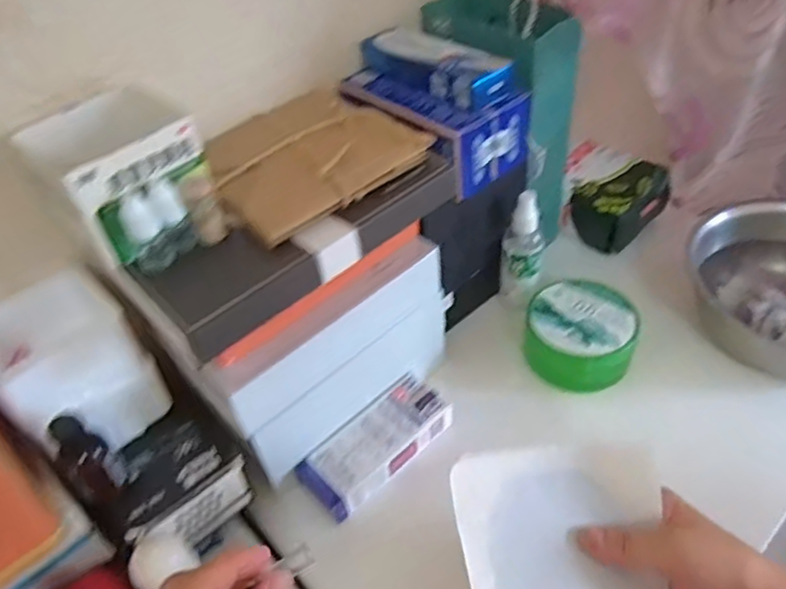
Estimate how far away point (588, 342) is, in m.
0.544
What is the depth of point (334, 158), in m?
0.451
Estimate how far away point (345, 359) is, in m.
0.472
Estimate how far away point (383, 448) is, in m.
0.503
